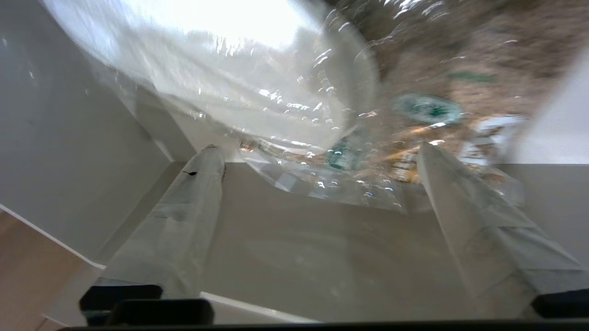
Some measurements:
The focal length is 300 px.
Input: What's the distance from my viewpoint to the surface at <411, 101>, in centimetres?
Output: Depth: 17.6 cm.
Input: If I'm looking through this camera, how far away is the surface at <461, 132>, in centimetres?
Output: 17.4 cm from the camera.
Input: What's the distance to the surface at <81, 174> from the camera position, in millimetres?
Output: It's roughly 314 mm from the lens.
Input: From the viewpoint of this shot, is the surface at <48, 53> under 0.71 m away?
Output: Yes
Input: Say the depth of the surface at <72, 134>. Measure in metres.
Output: It's roughly 0.307 m from the lens.
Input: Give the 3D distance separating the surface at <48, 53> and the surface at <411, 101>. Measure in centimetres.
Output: It comes to 33.7 cm.
